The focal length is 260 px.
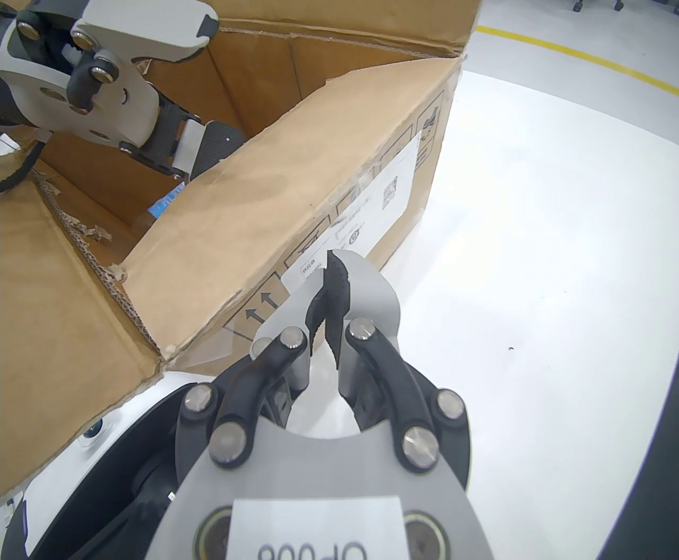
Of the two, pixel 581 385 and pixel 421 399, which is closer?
pixel 421 399

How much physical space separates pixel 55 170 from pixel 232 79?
21.7 cm

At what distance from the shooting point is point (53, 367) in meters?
0.088

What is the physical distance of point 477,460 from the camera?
189 millimetres

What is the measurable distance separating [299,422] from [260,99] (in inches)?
14.13

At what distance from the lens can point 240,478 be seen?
0.052 metres

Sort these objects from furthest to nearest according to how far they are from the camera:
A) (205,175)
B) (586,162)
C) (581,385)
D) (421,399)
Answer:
(586,162)
(581,385)
(205,175)
(421,399)

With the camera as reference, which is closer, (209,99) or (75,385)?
(75,385)

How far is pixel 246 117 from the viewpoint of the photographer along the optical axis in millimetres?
352

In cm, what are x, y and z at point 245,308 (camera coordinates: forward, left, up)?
(11.5, 3.8, -1.6)

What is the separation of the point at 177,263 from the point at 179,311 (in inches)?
1.17

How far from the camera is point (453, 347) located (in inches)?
8.99

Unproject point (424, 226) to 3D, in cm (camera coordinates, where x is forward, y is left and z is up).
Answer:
(28.6, -10.8, 5.4)

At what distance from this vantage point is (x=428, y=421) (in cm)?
6.1

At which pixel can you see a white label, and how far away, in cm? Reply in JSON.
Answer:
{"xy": [371, 212], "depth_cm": 16.3}

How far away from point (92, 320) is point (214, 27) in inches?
4.81

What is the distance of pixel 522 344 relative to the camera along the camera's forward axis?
21.8cm

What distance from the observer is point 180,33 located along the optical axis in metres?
0.079
